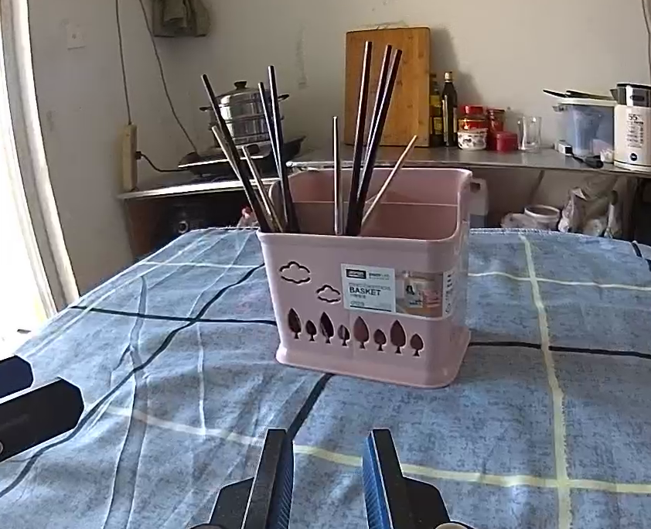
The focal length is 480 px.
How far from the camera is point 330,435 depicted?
0.924ft

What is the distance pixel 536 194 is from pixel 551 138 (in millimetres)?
213

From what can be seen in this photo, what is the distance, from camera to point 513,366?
13.16 inches

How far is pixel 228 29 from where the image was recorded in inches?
67.74

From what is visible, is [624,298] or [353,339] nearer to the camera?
[353,339]

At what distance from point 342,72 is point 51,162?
3.446 feet

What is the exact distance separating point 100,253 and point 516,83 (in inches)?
60.35

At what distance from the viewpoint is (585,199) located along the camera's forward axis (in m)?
1.307

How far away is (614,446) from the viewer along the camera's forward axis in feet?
0.762

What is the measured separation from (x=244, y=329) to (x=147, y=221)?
1.366 meters

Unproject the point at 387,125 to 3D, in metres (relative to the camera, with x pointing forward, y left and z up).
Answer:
(1.608, -0.215, 0.488)

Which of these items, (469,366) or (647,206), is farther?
(647,206)

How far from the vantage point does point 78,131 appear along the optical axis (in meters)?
1.356

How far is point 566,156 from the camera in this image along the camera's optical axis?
1293 mm

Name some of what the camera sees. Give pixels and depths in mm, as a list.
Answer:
- pink rectangular plastic basket (374, 302): 325 mm

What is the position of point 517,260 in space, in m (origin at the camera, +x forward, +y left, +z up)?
(0.534, -0.227, 0.009)

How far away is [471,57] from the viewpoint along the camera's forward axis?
150.2cm

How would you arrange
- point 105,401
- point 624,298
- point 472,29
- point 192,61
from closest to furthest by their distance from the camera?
1. point 105,401
2. point 624,298
3. point 472,29
4. point 192,61
